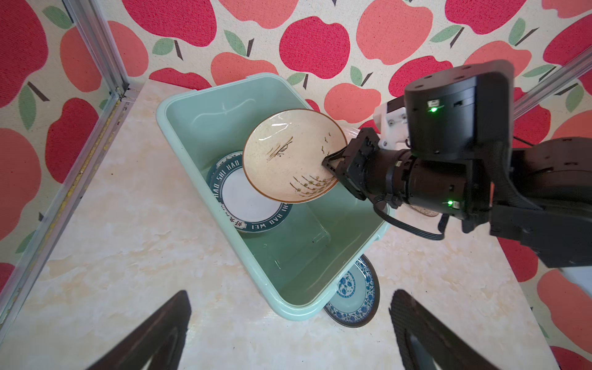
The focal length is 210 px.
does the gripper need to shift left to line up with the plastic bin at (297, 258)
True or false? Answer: false
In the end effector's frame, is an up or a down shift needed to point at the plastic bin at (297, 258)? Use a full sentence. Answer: For pointing at the plastic bin at (297, 258), the required vertical shift in gripper coordinates is down.
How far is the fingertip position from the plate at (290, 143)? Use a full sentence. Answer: The straight-line distance between the gripper tips and the plate at (290, 143) is 303 mm.
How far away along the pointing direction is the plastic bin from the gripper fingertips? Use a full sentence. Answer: The remaining forward travel before the fingers are even with the plastic bin is 274 mm.
